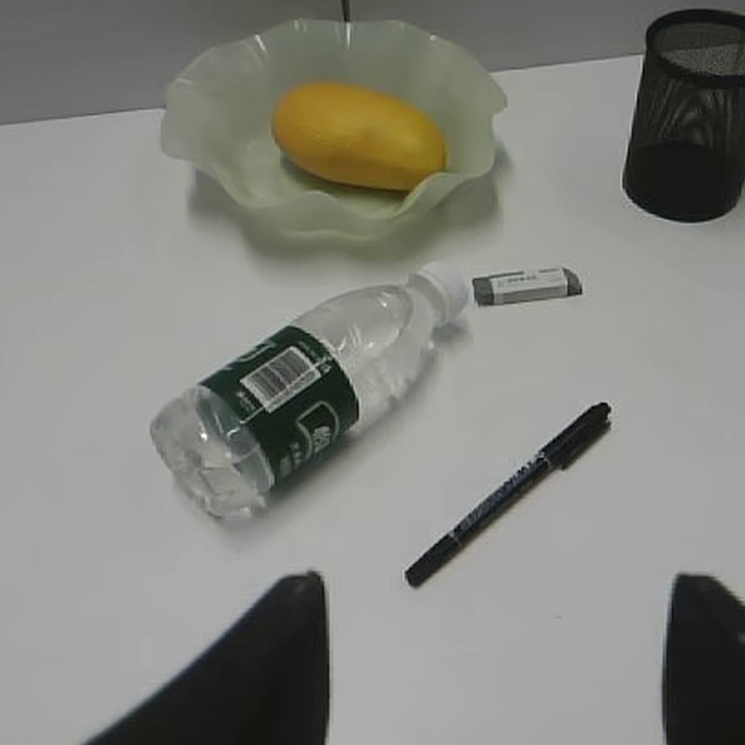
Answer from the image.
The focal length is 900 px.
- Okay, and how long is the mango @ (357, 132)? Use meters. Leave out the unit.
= 0.112
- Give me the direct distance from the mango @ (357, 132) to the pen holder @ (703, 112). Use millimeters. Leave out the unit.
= 202
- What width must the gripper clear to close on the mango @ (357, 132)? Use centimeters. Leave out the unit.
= 6.1
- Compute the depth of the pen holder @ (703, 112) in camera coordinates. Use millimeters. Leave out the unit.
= 511
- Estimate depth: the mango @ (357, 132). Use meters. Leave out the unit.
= 0.543
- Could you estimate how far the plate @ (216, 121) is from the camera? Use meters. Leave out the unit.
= 0.576
